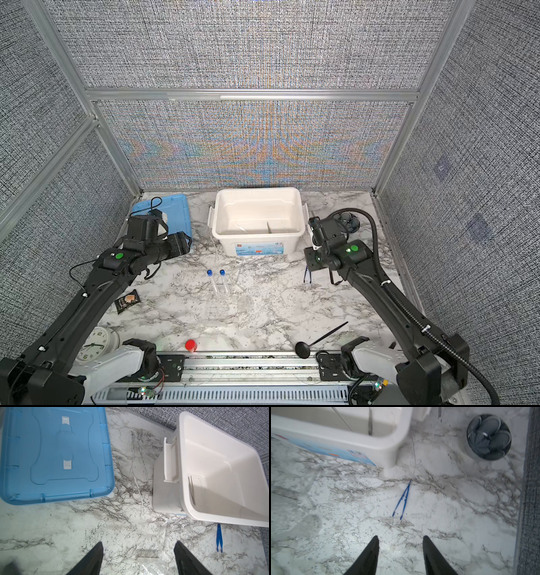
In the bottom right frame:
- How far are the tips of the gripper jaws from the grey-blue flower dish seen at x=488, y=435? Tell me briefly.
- 0.355 meters away.
